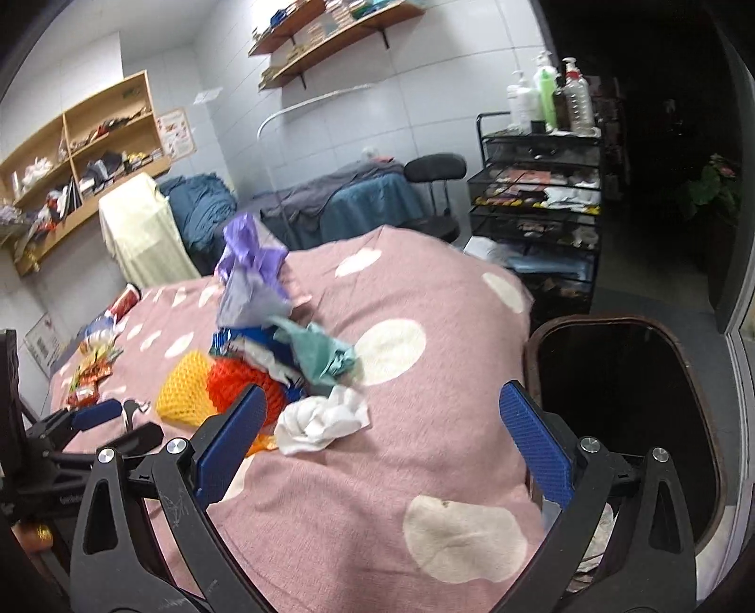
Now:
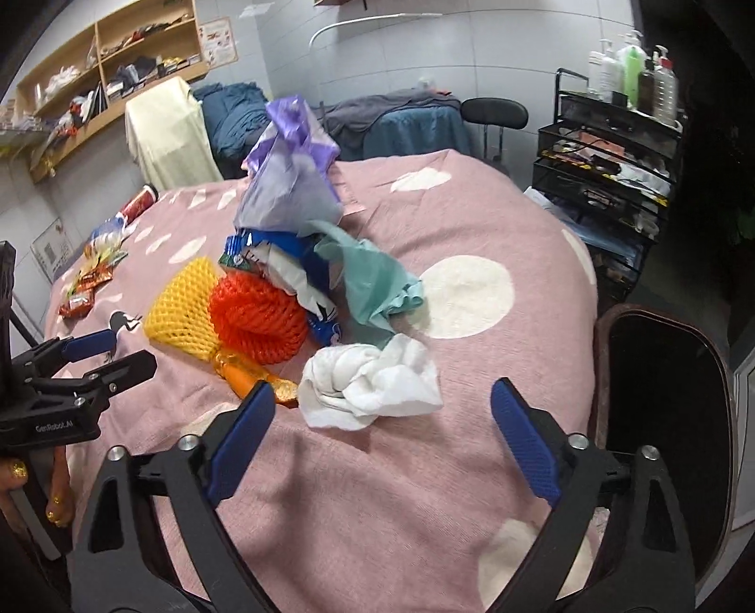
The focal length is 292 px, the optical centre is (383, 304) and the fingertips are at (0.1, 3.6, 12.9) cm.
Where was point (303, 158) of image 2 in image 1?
[254, 276]
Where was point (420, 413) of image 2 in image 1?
[352, 432]
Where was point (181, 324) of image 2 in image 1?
[186, 404]
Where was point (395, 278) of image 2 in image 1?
[330, 348]
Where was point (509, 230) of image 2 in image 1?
[425, 291]
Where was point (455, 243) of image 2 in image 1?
[381, 311]
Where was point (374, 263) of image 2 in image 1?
[314, 341]
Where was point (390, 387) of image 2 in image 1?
[331, 419]
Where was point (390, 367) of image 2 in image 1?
[332, 408]
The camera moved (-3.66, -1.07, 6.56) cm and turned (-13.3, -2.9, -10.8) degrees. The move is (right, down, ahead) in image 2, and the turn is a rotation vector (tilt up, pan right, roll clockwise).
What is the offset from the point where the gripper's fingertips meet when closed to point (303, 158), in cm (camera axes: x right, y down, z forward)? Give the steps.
Match in image 1: (254, 276)
Lens distortion: too large to triangulate
Depth ≈ 13.3 cm
Right of the camera ≈ -4.1 cm
Down from the camera ≈ -7.6 cm
From the fingertips = (right, down, depth) − fingertips = (-4.1, -7.6, 13.3) − (0.1, 3.6, 12.9) = (-4.2, -11.2, 0.4) cm
Between the fingers? no
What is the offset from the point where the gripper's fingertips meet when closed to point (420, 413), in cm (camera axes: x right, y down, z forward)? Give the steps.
Match in image 1: (352, 432)
Lens distortion: too large to triangulate
Depth ≈ 12.1 cm
Right of the camera ≈ 1.7 cm
Down from the camera ≈ 4.8 cm
From the fingertips = (right, down, depth) − fingertips = (1.7, 4.8, 12.1) − (0.1, 3.6, 12.9) = (1.6, 1.2, -0.8) cm
Between the fingers? yes
